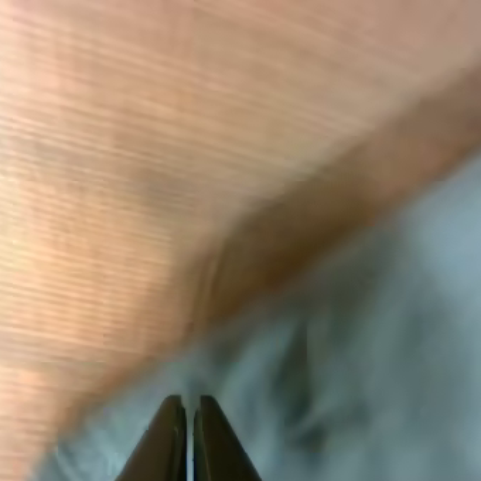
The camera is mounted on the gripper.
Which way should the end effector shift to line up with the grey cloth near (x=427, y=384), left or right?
Right
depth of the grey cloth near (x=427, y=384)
About 17 centimeters
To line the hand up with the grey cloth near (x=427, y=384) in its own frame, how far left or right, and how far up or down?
Right 9 centimeters / down 5 centimeters
